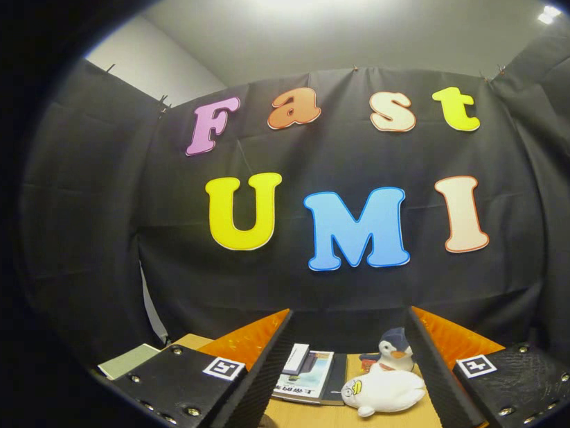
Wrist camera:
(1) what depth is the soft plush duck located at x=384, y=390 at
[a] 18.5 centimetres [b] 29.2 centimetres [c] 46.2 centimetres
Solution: b
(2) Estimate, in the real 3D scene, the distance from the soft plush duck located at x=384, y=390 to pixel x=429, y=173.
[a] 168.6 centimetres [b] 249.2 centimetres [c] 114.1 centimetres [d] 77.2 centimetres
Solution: d
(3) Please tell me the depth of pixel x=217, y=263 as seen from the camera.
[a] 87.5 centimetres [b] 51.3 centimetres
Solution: a
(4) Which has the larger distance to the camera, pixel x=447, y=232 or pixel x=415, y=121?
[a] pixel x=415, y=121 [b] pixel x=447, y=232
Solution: a
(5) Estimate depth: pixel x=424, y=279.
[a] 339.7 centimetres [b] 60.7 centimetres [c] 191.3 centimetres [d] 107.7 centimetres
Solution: b
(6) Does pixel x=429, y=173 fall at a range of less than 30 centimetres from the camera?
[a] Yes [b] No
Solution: b
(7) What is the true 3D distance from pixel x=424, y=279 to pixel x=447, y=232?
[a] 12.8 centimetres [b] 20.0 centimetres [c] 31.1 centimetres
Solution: b
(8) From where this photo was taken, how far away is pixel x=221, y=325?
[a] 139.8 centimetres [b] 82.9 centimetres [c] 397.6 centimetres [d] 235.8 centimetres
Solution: b
